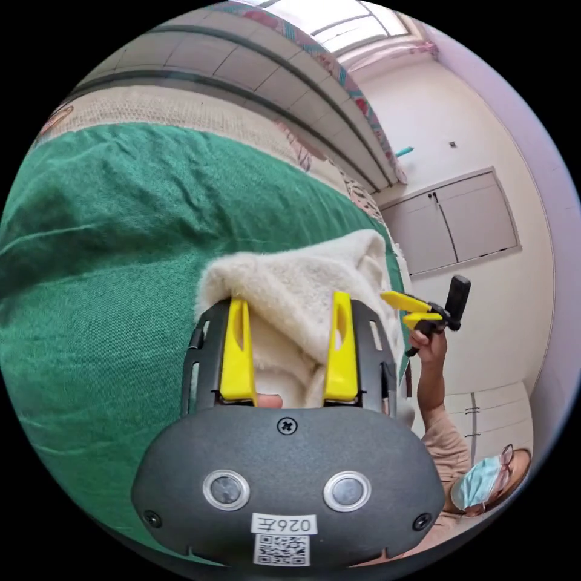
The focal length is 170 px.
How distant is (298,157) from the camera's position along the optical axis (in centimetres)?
40.4

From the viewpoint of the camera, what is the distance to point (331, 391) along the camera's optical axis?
0.063m

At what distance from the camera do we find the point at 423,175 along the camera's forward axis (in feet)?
5.128

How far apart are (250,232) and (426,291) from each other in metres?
2.739

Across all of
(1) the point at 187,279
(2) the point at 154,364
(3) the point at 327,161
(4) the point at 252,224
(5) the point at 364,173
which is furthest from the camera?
(5) the point at 364,173

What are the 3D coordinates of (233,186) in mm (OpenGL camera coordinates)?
(-84, 154, -204)

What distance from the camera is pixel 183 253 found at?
0.540 ft

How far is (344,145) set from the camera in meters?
1.031

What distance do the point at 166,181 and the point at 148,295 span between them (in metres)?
0.133

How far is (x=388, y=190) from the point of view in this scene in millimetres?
1970

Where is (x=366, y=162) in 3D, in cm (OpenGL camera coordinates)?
(74.7, 134.3, -131.2)

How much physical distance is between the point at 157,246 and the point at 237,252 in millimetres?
100

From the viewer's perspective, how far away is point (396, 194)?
1919mm

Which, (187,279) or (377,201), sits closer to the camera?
(187,279)

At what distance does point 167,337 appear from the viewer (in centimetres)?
13.4

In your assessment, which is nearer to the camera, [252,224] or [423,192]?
[252,224]

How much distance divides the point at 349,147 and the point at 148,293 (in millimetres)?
1677

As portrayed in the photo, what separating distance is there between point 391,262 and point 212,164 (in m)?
0.936

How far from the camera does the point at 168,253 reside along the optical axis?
0.153 metres

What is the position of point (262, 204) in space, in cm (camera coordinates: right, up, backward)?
(-4.7, 14.1, -24.0)

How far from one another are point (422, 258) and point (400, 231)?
0.505 meters

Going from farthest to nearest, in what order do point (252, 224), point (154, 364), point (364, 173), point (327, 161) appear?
point (364, 173) → point (327, 161) → point (252, 224) → point (154, 364)
